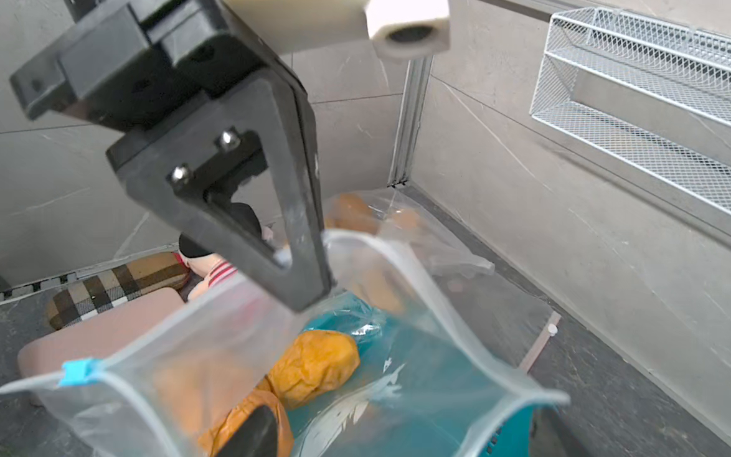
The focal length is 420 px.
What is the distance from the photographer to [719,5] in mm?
432

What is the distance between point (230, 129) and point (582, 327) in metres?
0.66

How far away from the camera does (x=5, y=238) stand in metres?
0.64

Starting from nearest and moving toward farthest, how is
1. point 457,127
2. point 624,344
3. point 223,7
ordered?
1. point 223,7
2. point 624,344
3. point 457,127

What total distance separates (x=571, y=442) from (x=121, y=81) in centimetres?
14.7

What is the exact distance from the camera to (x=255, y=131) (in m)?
0.15

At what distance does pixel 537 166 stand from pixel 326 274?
63.4cm

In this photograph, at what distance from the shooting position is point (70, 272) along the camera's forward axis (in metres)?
0.71

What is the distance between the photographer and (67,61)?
0.13 meters

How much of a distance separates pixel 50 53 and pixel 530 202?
71.2 cm

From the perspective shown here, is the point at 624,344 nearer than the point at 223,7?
No

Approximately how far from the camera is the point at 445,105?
2.774ft

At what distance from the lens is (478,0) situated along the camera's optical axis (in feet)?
2.35

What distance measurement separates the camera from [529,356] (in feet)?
1.96

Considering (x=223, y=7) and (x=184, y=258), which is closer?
(x=223, y=7)

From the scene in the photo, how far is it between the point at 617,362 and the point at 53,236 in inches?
33.38

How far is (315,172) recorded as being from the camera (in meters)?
0.17

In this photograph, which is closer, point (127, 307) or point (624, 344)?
point (127, 307)

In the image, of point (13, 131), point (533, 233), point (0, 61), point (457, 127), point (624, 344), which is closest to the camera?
point (0, 61)

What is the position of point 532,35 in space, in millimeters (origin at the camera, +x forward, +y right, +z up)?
(641, 277, 299)

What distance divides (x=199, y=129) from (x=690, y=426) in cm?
68.2

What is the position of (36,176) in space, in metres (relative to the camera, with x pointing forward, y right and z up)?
(0.615, -0.440, 0.070)

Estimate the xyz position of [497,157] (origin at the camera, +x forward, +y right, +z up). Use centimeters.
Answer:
(76.5, 25.4, 12.8)
